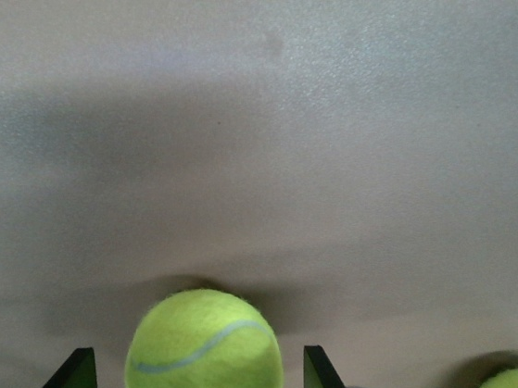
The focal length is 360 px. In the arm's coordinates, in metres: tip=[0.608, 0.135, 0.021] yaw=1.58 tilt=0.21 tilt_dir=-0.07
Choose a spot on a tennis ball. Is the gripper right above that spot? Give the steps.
Tennis ball: pixel (203, 363)
Going straight down, the gripper lands at: (199, 354)
Error right in the picture ≈ 0.003 m
Error up in the picture ≈ 0.018 m, ignoring height (the point only appears below the landing spot because of the viewpoint)
Picture right, in the arm's axes = (cos(yaw), sin(yaw)) = (cos(1.58), sin(1.58)) = (-0.009, 1.000)
Picture up, in the arm's axes = (-sin(yaw), cos(yaw)) = (-1.000, -0.009)
Move = error right × picture right + error up × picture up = 0.003 × (-0.009, 1.000) + 0.018 × (-1.000, -0.009) = (-0.018, 0.003) m
New position = tip + move = (0.608, 0.135) + (-0.018, 0.003) = (0.590, 0.138) m
Distance to move = √((-0.018)² + 0.003²) = 0.018 m
Lined up (within 0.02 m)? 0.018 < 0.02, so yes
